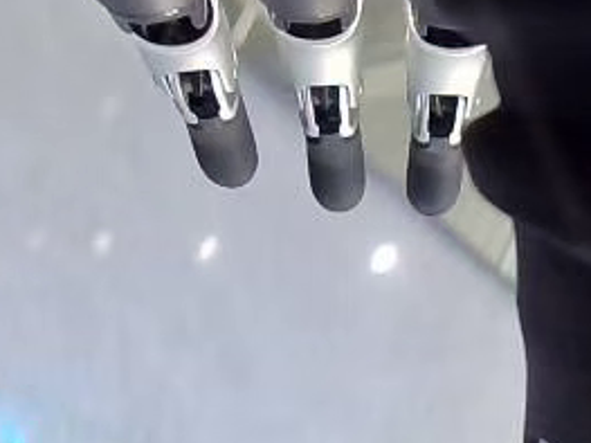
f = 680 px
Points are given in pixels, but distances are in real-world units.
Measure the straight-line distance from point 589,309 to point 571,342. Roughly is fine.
About 5 mm
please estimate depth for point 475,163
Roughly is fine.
About 63 mm
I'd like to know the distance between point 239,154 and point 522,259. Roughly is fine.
About 143 mm
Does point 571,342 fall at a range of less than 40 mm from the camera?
No
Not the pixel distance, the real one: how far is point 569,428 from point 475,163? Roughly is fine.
About 30 mm
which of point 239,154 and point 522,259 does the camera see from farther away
Point 239,154
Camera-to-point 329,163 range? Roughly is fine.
About 193 mm
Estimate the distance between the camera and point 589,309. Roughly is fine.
About 58 mm
